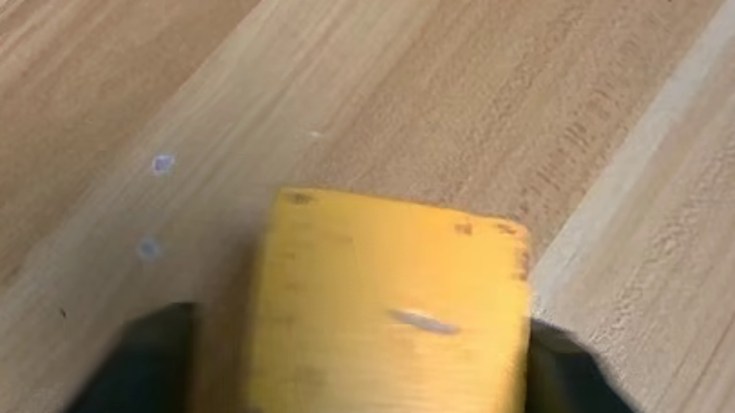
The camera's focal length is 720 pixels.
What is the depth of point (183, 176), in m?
0.143
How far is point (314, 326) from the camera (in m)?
0.104
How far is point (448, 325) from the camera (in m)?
0.103
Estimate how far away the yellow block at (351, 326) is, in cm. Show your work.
Actual size: about 4.0 cm
Edge pixels: (255, 315), (526, 347)
Apparent size = sqrt((526 - 255)^2 + (347 - 315)^2) = 273 px
Distance = focal length * actual size / apparent size = 720 * 4.0 / 273 = 10.5 cm
